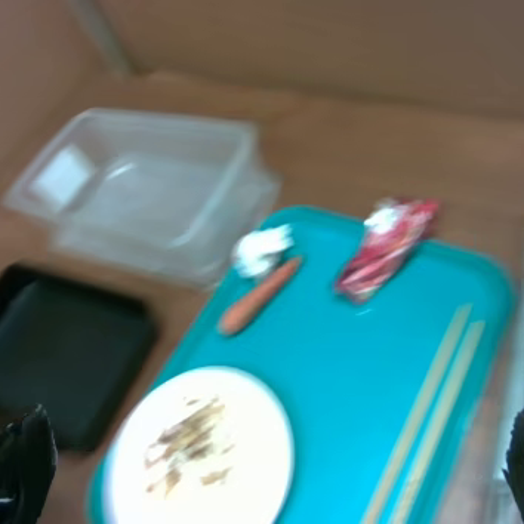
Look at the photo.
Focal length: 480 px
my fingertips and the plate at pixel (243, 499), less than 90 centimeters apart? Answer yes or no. yes
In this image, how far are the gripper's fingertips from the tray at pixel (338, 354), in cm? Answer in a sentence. Right now, the tray at pixel (338, 354) is 41.1 centimeters from the gripper tips.
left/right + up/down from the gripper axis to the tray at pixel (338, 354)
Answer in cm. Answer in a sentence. To center the tray at pixel (338, 354) on the tool axis, the gripper moves 5.8 centimeters right and 22.8 centimeters down.
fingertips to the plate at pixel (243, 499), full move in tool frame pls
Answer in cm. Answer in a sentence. The hand-frame displacement from the fingertips to the plate at pixel (243, 499) is 3.5 centimeters left, 31.0 centimeters down and 23.0 centimeters forward.
